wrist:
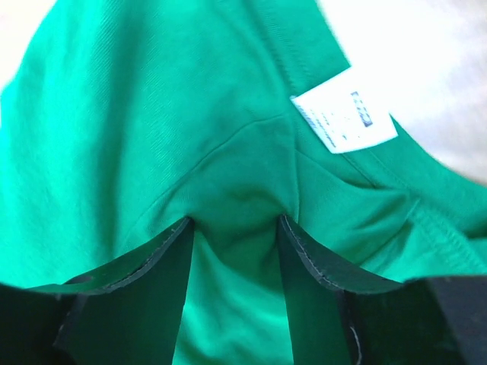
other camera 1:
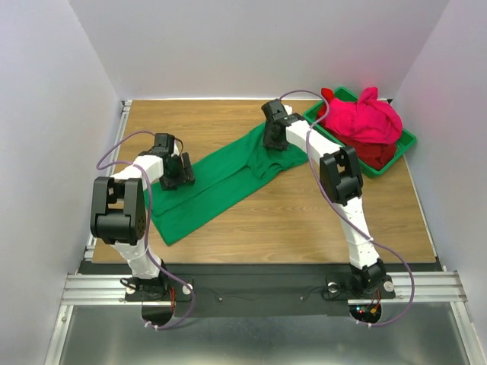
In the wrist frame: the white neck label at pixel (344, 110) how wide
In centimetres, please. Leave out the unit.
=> 2.8
